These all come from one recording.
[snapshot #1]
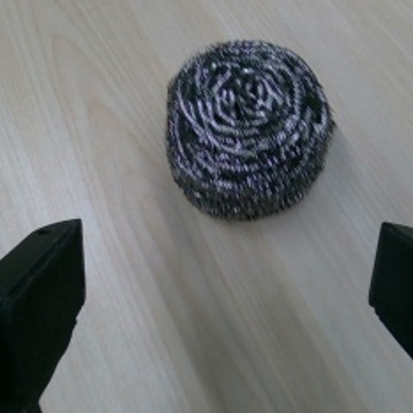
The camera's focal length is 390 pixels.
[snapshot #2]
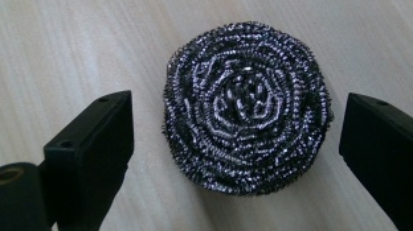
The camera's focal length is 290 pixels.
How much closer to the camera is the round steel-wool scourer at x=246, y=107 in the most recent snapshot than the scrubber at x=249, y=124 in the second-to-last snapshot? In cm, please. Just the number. 3.0
